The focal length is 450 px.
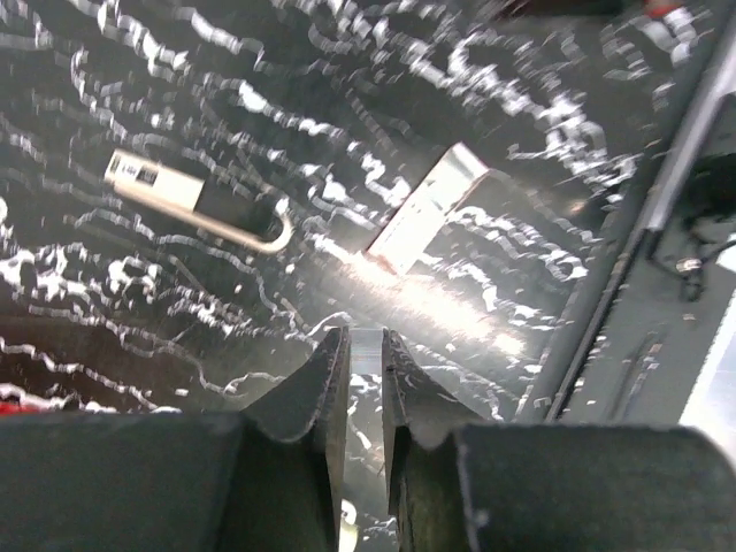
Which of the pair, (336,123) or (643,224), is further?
(643,224)

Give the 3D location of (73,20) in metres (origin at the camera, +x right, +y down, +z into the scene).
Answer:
(-0.252, -0.221, 0.378)

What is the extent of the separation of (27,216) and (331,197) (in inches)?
10.13

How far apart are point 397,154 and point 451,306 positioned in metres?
0.151

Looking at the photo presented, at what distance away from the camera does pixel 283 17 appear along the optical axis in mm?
402

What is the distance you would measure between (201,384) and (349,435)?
13.9 centimetres

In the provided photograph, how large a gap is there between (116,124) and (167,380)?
0.225m

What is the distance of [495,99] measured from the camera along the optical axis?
0.430 metres

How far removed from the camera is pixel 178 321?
1.281 ft

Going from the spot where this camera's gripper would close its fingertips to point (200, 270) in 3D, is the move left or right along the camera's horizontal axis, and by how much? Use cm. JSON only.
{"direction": "left", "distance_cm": 14.6}

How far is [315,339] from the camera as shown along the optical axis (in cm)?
40.6

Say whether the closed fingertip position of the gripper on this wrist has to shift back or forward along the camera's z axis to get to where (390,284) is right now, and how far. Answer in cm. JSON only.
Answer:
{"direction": "forward", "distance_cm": 26.7}

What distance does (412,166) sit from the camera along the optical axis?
41.8 cm

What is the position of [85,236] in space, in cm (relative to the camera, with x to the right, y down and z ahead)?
(-24.3, -3.8, 38.0)

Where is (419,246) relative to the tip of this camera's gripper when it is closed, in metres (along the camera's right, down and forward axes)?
(0.047, -0.050, 0.258)

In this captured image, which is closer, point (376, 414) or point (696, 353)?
point (376, 414)

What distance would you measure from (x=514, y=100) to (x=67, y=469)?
0.472m

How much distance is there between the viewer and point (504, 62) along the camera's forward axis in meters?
0.431

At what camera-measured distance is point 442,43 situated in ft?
1.386

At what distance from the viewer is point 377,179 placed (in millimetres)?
414

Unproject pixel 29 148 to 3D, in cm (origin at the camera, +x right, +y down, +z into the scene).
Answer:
(-28.6, -11.1, 37.3)

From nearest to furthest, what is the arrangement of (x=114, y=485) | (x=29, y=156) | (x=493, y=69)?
1. (x=114, y=485)
2. (x=29, y=156)
3. (x=493, y=69)

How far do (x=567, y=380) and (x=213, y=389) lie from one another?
33.7cm

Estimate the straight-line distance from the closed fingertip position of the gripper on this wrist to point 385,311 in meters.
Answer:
0.267

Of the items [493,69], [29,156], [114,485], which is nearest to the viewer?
[114,485]

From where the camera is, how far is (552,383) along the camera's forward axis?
0.440m

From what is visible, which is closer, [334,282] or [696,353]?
[334,282]
